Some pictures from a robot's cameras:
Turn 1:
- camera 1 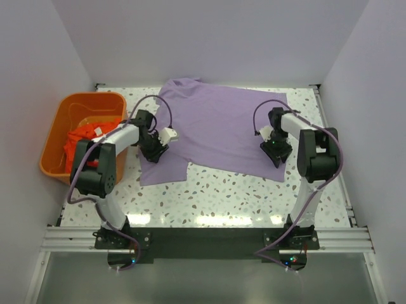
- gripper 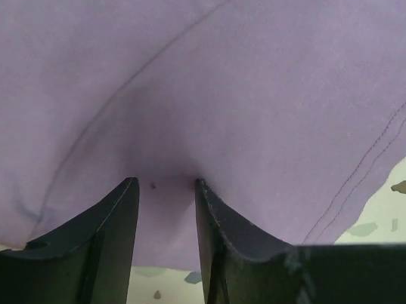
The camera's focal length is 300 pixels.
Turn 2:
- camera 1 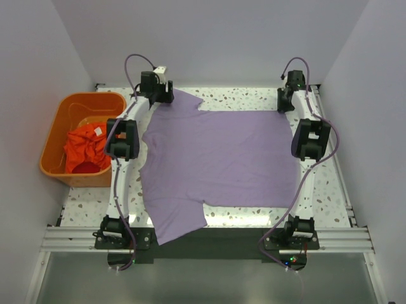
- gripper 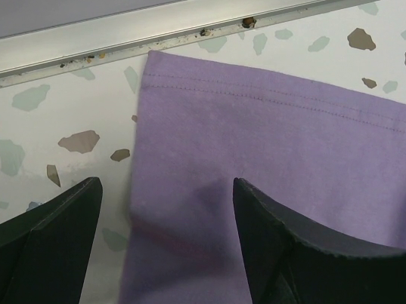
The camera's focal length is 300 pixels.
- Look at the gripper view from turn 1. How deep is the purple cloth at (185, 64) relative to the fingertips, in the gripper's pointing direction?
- 2.9 cm
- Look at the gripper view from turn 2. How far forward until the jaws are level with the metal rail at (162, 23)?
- 8.9 cm
